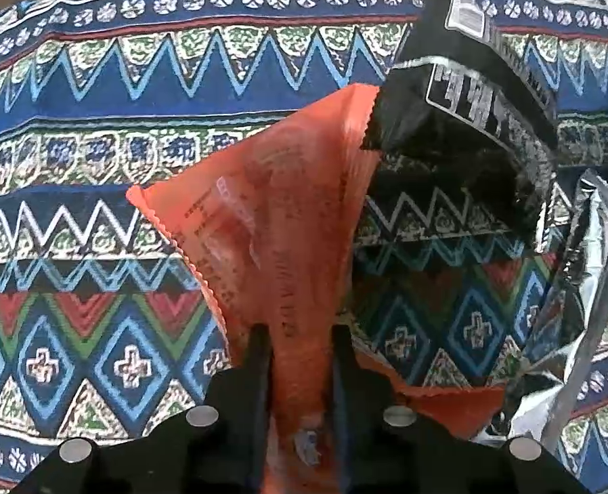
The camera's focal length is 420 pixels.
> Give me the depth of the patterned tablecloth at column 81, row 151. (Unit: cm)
approximately 15.4 centimeters
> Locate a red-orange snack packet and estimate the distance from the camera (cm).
column 277, row 219, 12.1 centimeters
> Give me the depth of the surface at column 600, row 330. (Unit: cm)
approximately 14.6 centimeters
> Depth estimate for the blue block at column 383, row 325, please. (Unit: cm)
The camera can't see the blue block from here.
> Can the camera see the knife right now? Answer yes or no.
no
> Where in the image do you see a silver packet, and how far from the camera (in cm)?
column 578, row 286, 15.5 centimeters
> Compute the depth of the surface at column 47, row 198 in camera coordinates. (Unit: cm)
approximately 14.5 centimeters
